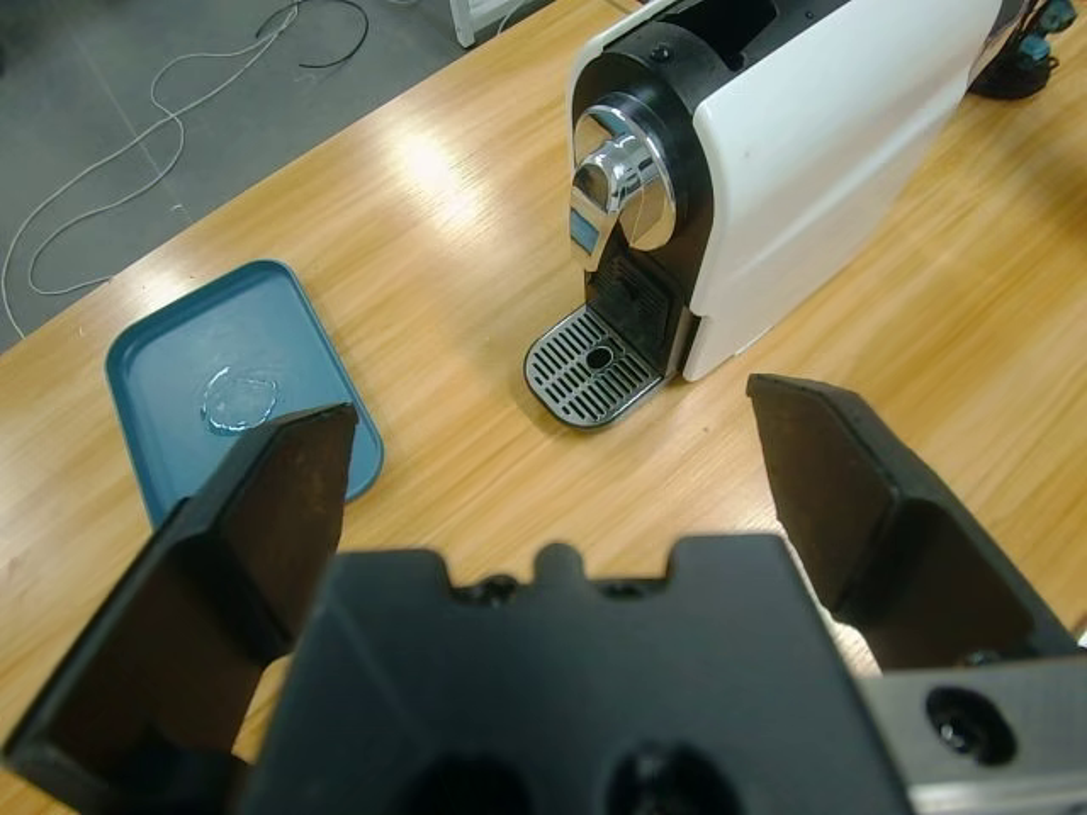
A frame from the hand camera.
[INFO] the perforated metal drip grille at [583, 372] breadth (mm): 80
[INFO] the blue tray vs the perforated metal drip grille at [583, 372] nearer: perforated metal drip grille
